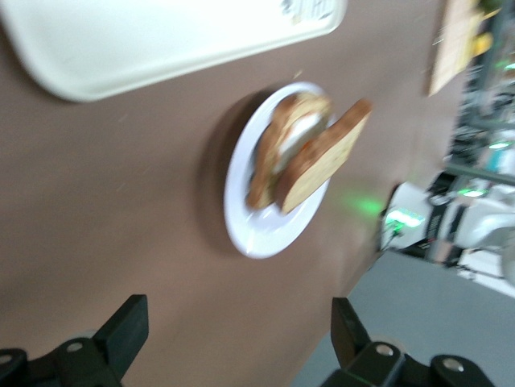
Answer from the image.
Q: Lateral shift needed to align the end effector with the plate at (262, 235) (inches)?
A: Right 0.5 in.
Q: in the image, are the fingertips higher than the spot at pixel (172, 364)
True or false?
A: True.
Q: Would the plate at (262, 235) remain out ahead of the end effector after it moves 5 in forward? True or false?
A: True.
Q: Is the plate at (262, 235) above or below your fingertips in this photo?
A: Above.
